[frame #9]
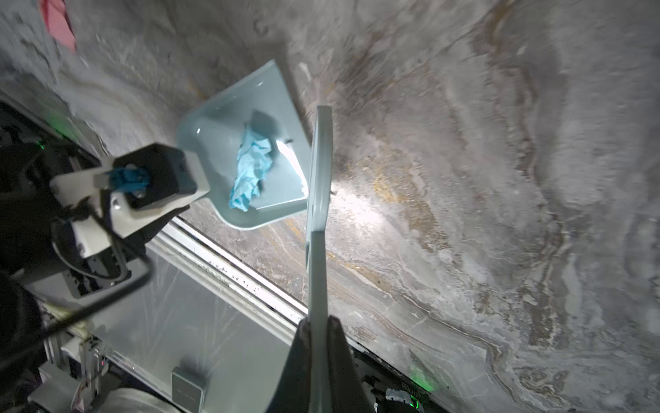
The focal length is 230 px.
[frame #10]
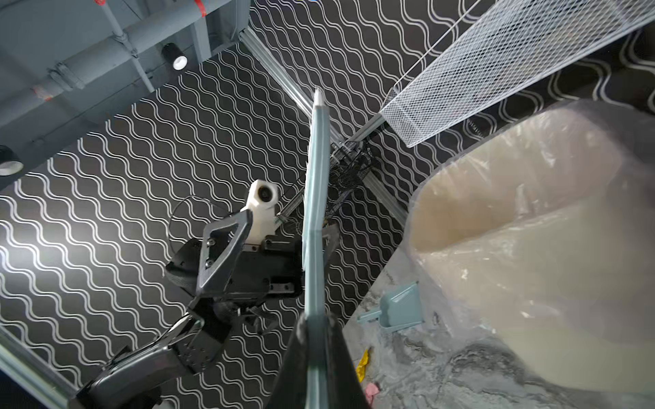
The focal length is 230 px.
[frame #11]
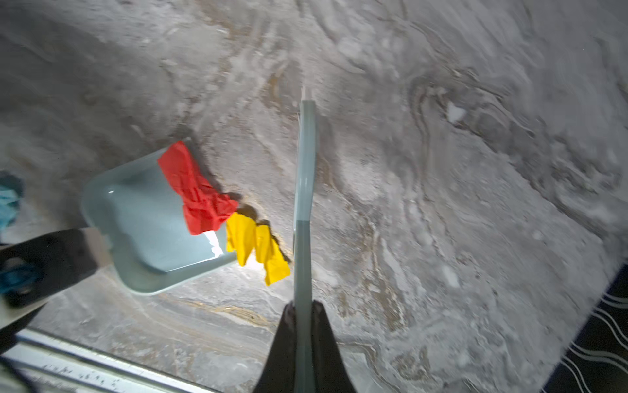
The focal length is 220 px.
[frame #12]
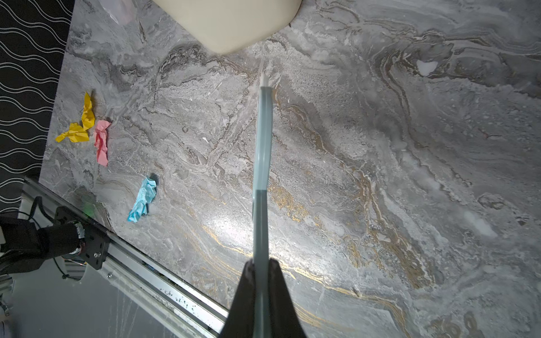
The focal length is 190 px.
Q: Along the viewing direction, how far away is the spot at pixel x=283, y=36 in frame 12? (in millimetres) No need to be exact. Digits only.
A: 299
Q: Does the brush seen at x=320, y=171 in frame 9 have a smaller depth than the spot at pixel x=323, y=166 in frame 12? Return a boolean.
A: true
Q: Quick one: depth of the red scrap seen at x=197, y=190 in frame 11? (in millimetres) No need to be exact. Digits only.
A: 223
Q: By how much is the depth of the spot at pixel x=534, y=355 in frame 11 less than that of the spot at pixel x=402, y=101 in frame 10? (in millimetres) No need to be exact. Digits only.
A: 160
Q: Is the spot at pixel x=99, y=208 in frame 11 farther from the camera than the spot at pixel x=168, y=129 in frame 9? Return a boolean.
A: false
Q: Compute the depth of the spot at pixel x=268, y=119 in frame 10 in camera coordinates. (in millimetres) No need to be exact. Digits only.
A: 845
